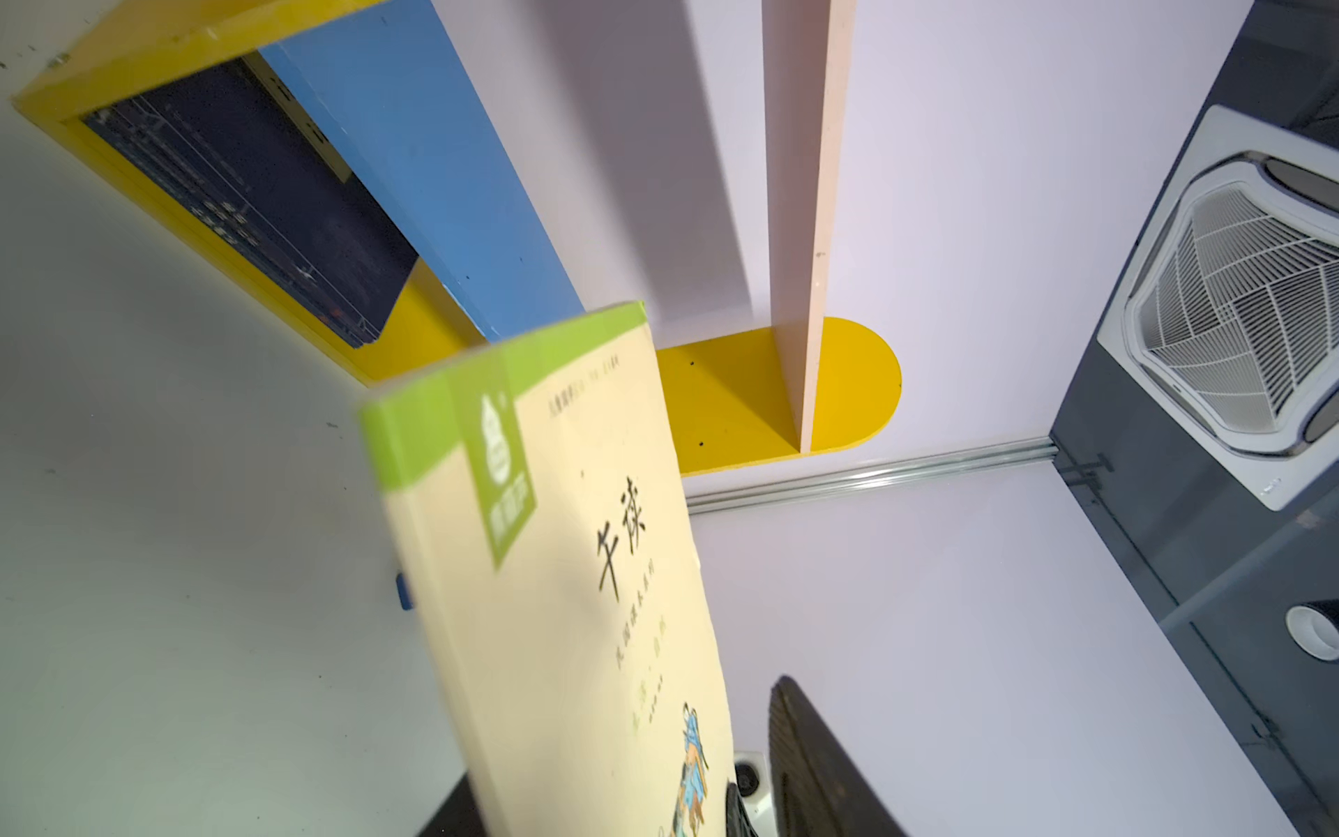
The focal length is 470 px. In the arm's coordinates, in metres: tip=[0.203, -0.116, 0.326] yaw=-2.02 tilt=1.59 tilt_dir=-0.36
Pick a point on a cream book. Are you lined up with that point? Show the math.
Cream book: at (518, 443)
Going straight down, the gripper lands: left of the picture
Offset right in the picture ≈ -0.056 m (as if seen from straight overhead; perspective puts the point's pixel right of the landing spot)
Offset up in the picture ≈ -0.005 m
Picture right, in the arm's axes = (cos(yaw), sin(yaw)) = (cos(-2.02), sin(-2.02)) = (-0.434, -0.901)
Picture up, in the arm's axes = (-sin(yaw), cos(yaw)) = (0.901, -0.434)
Move = offset right × picture right + offset up × picture up = -0.056 × (-0.434, -0.901) + (-0.005) × (0.901, -0.434) = (0.020, 0.053) m
New position = tip + move = (0.203, -0.116) + (0.020, 0.053) = (0.223, -0.063) m
Length of the move = √(0.020² + 0.053²) = 0.057 m
Lined up (within 0.02 m)? 0.057 ≥ 0.02, so no
